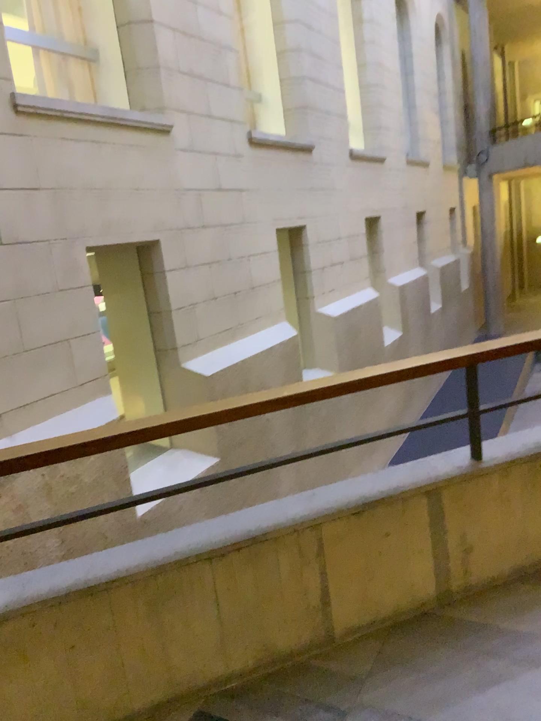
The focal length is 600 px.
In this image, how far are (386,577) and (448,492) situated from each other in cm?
38

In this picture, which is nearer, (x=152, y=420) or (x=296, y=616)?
(x=152, y=420)

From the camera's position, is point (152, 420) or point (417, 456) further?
point (417, 456)

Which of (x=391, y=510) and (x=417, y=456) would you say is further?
(x=417, y=456)

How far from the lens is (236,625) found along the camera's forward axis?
6.51ft

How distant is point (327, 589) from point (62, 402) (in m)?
3.32

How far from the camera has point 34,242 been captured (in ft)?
15.2

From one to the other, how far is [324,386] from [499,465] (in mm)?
834

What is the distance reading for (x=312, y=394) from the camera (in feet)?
6.59

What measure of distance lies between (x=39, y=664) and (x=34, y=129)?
3.98 meters

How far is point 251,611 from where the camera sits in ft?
6.55

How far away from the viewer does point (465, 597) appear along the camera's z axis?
2291mm

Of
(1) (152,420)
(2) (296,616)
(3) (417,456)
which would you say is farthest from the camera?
(3) (417,456)

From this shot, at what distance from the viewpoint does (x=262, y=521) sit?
2072 mm

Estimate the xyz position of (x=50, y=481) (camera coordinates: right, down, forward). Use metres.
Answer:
(-1.58, 0.93, 4.32)

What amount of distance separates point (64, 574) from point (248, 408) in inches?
30.1

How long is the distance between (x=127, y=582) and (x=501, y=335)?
64.5 inches

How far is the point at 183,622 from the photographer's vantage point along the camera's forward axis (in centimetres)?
191

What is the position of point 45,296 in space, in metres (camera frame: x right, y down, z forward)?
(-1.77, -0.45, 4.72)

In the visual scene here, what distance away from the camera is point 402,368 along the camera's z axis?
215 centimetres

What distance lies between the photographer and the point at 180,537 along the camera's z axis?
6.63 ft

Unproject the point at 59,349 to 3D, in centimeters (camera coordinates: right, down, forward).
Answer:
(-169, -3, 482)

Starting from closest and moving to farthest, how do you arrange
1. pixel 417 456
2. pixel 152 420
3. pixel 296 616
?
pixel 152 420
pixel 296 616
pixel 417 456
